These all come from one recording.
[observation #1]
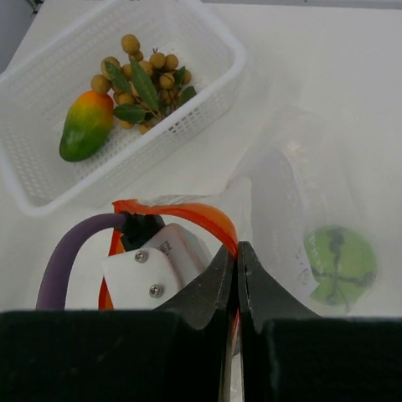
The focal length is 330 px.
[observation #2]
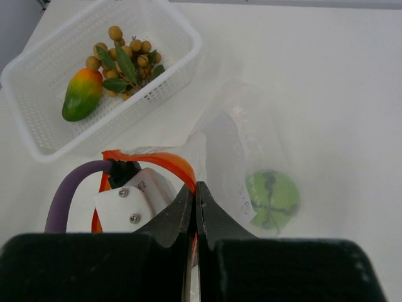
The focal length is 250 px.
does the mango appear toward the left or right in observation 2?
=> Left.
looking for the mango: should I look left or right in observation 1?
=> Left.
